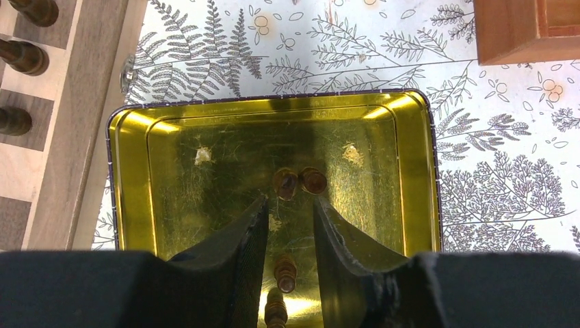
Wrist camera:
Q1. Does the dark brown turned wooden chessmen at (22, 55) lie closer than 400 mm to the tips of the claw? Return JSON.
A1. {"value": true}

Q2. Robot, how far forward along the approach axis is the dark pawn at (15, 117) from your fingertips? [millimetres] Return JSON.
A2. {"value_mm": 43}

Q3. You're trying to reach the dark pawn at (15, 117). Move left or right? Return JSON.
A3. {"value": "left"}

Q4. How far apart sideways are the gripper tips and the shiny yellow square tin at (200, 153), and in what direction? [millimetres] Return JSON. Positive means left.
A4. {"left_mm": 62}

